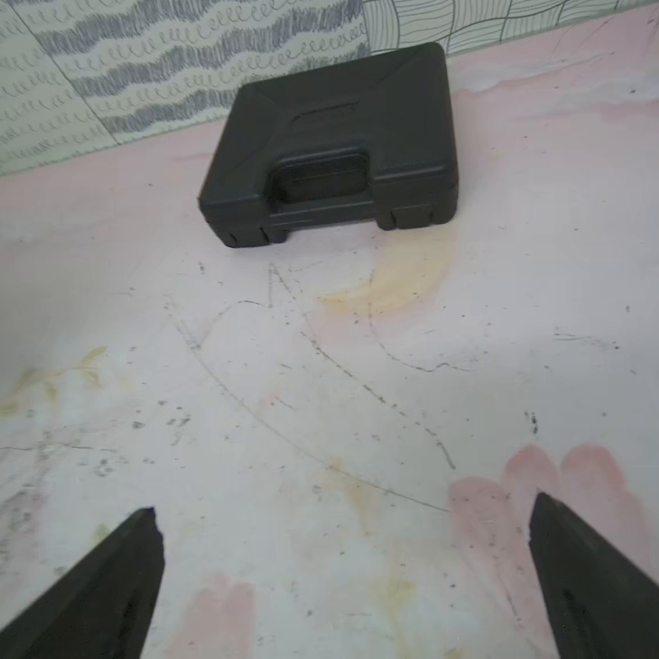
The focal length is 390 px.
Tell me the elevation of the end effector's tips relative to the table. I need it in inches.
6.6 in
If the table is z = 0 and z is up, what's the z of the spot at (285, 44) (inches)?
2.0 in
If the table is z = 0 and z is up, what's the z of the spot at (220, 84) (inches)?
1.1 in
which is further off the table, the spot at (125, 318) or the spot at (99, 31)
the spot at (99, 31)
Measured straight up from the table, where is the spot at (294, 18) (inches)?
2.9 in
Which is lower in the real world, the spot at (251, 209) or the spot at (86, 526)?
the spot at (86, 526)
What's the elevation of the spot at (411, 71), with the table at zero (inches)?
2.6 in
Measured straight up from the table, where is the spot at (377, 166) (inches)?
2.5 in
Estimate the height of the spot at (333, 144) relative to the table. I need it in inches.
2.6 in
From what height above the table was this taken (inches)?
10.7 in
